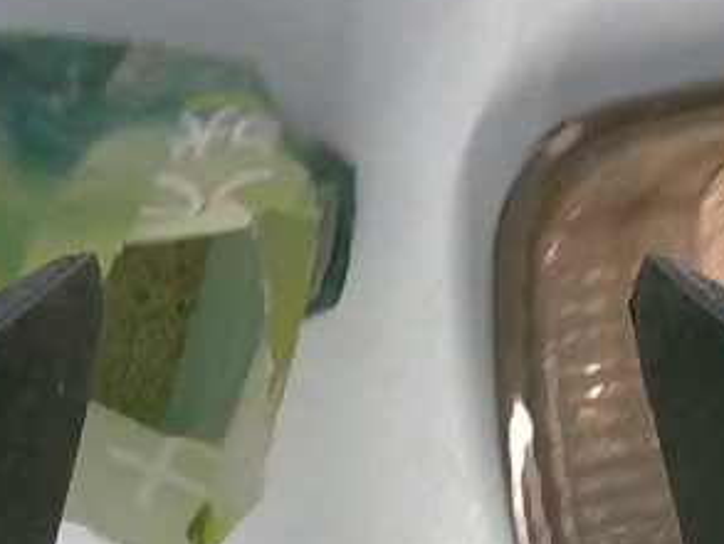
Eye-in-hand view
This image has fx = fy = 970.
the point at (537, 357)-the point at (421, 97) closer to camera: point at (537, 357)
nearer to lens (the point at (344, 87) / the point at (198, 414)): point at (198, 414)
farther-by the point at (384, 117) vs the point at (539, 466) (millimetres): 61
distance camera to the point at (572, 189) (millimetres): 328
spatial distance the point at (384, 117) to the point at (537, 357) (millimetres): 126
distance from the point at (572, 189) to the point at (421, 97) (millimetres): 99
